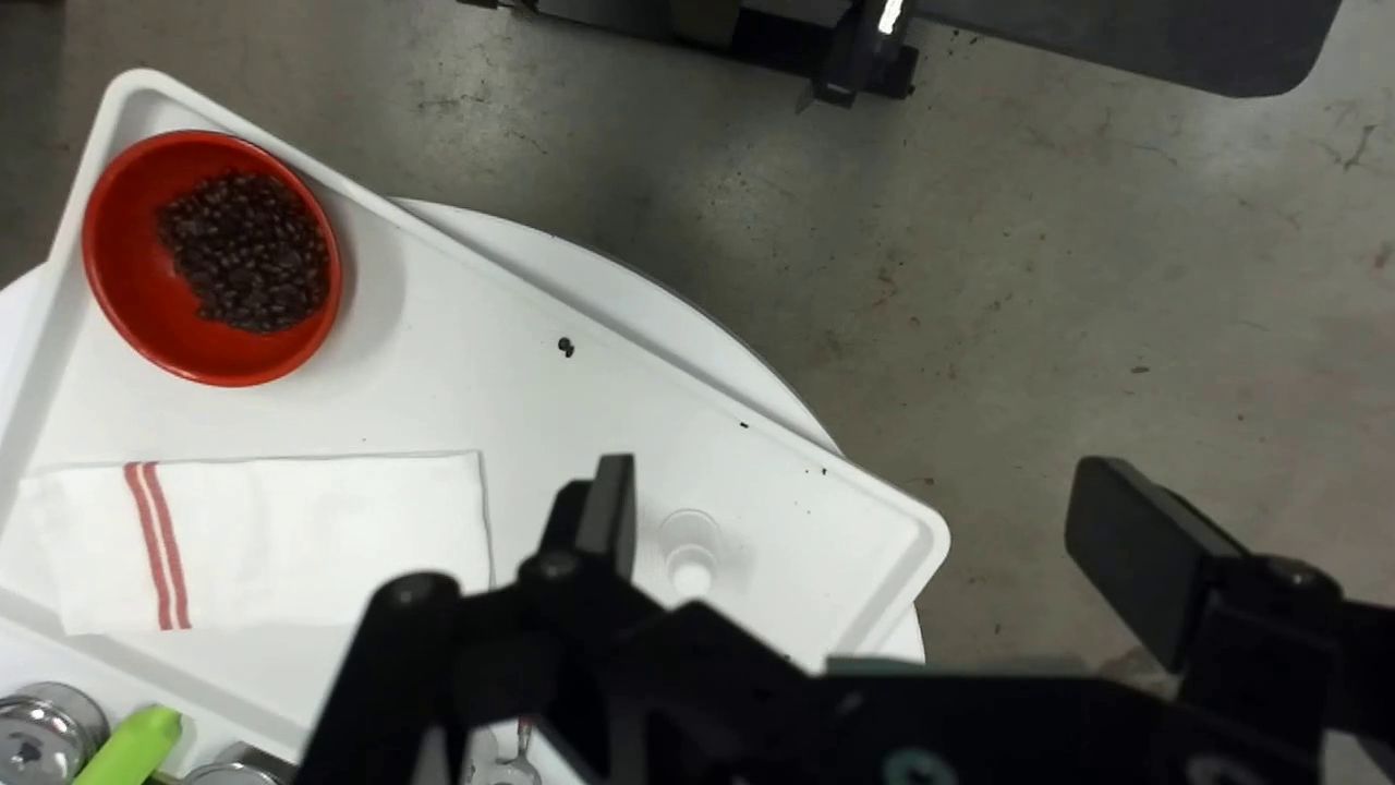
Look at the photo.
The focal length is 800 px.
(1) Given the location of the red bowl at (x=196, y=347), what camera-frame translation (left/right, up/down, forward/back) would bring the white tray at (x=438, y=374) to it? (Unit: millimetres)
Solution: left by 156 mm, up by 18 mm, back by 32 mm
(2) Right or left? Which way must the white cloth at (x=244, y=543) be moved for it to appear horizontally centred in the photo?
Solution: right
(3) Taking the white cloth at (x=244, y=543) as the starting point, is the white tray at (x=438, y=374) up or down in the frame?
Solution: up
